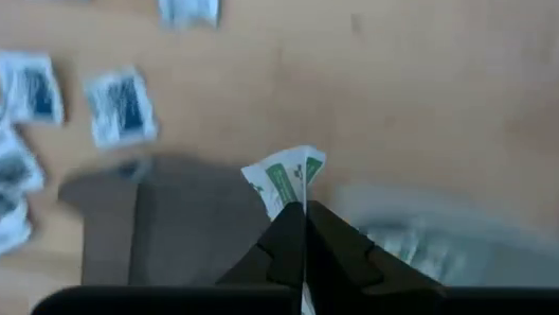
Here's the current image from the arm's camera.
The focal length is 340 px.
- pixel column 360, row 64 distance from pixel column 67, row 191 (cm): 23.4
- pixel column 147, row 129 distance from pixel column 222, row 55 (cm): 7.5
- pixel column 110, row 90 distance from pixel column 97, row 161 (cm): 5.4
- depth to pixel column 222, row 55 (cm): 22.9
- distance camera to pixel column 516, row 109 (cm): 22.9
